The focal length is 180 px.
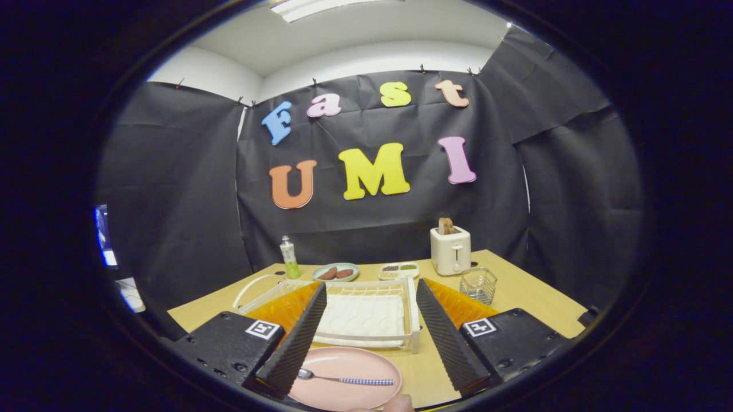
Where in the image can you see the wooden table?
[532,303]

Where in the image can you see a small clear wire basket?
[479,284]

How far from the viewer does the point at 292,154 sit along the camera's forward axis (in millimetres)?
1006

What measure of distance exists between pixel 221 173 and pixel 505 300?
1504mm

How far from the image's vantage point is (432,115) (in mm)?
907

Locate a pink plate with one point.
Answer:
(343, 393)

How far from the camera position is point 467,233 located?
564mm

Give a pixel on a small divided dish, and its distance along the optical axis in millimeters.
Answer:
(399, 269), 730 millimeters

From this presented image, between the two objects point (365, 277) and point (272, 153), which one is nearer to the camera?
point (365, 277)

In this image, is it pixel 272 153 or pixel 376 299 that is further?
pixel 272 153

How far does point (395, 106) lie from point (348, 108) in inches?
11.55

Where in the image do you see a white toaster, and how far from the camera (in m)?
(450, 250), 0.572 m

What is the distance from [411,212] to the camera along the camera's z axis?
3.008 ft

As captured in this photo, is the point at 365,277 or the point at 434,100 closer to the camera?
the point at 365,277

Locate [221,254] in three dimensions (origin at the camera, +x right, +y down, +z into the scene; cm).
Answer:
(-88.4, 29.6, 77.5)

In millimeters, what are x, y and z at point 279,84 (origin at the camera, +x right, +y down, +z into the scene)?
(-842, -1313, 1104)

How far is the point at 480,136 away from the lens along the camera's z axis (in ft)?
2.83

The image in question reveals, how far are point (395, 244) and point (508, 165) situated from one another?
84.1cm

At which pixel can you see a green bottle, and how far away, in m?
[290, 258], 0.709 m

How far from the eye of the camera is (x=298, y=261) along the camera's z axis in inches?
38.68

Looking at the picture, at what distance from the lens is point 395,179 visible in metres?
0.94

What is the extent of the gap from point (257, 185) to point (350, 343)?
1125mm

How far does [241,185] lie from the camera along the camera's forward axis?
38.69 inches
